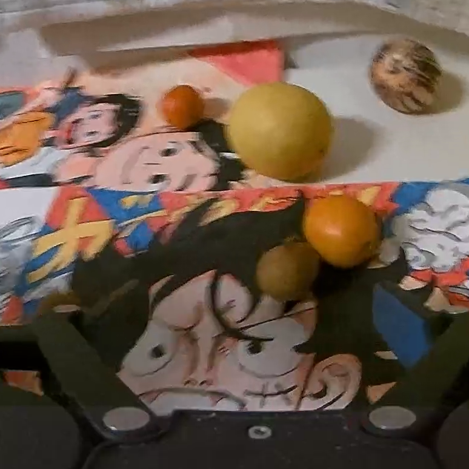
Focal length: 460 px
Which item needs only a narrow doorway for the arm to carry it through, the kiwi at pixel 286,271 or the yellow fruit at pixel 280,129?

The kiwi.

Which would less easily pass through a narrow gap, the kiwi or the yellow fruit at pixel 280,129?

The yellow fruit.

